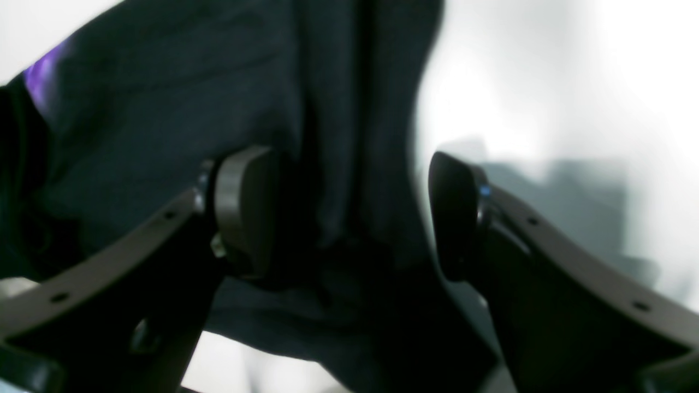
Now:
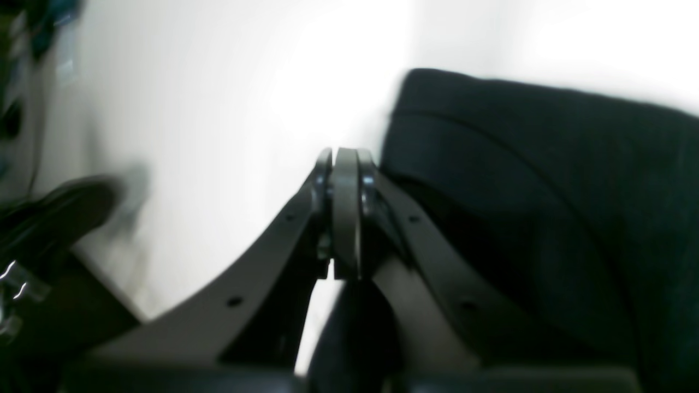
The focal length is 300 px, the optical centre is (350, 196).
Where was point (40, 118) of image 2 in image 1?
out of view
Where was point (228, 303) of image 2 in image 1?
on the gripper
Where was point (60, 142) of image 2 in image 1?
out of view
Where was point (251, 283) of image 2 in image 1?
on the gripper
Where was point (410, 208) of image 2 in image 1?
on the gripper
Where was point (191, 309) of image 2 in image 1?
on the gripper
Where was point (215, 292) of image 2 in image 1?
on the gripper
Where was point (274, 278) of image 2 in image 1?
on the gripper
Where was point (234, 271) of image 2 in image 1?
on the gripper
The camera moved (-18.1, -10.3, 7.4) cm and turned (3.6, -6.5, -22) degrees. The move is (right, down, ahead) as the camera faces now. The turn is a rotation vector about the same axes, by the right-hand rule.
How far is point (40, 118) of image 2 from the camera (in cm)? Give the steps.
Match in image 1: out of view, so can't triangulate
Depth ~ 52.1 cm
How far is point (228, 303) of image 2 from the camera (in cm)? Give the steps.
Match in image 1: it moves with the camera, so can't triangulate
Depth ~ 5.9 cm
